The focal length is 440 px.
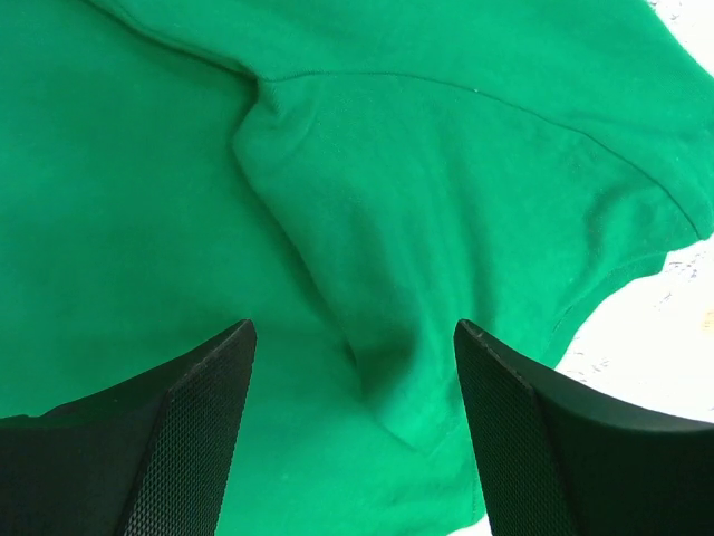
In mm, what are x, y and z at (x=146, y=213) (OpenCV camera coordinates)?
(-62, -18, 129)

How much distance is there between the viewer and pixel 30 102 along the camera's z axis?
10.9cm

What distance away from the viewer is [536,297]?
202 mm

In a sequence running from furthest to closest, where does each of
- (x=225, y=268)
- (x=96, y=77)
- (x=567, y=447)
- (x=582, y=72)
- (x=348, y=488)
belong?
(x=348, y=488) → (x=582, y=72) → (x=225, y=268) → (x=96, y=77) → (x=567, y=447)

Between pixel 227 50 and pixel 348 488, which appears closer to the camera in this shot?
pixel 227 50

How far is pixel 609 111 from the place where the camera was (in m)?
0.176

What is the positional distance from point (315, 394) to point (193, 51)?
0.423 ft

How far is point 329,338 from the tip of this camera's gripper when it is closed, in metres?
0.025

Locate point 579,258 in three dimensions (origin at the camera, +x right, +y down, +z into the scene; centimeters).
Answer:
(10.2, -0.7, 20.0)

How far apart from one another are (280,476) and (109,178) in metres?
0.139

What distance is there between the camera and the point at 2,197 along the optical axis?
114 mm

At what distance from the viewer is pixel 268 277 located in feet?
0.499

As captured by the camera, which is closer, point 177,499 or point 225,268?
point 177,499

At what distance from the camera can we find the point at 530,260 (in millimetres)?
191

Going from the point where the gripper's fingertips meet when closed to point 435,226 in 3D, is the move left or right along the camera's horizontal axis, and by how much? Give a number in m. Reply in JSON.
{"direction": "right", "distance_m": 0.031}

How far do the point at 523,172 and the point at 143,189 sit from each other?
0.447 feet

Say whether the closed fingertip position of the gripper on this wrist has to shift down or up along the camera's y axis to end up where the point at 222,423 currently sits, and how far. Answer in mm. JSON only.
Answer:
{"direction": "down", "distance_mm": 21}

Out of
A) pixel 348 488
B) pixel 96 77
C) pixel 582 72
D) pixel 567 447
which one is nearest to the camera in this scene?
pixel 567 447

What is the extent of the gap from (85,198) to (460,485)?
0.221 metres

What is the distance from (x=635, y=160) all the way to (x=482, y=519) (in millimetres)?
212

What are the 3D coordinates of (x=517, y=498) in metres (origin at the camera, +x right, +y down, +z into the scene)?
(0.034, 0.048, 0.092)

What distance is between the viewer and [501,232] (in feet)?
0.587

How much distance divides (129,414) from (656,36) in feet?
0.718

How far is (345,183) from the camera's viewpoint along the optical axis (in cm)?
14.5

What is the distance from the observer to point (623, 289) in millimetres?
235

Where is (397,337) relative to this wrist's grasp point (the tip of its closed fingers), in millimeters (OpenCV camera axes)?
(18, 7, 31)

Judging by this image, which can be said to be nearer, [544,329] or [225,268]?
[225,268]
